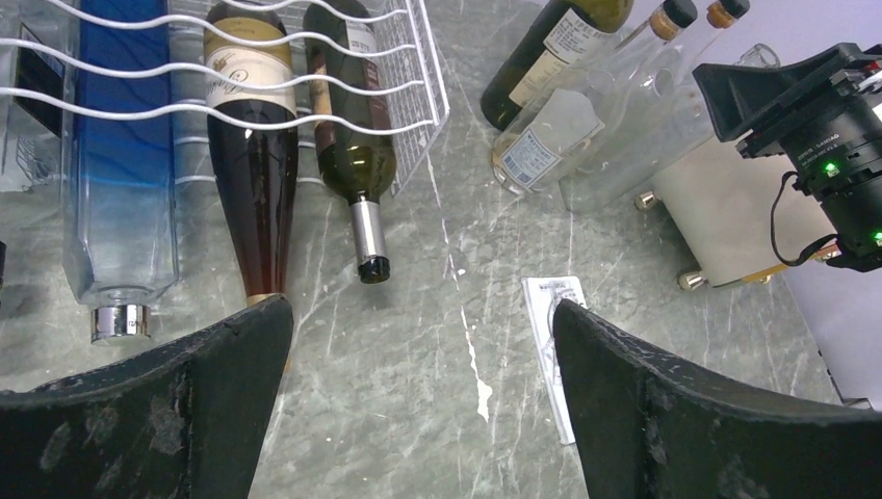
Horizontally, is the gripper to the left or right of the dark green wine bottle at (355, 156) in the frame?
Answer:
right
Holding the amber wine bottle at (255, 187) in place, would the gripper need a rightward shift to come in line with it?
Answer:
nope
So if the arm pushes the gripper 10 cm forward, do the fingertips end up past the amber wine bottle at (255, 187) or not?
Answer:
nope
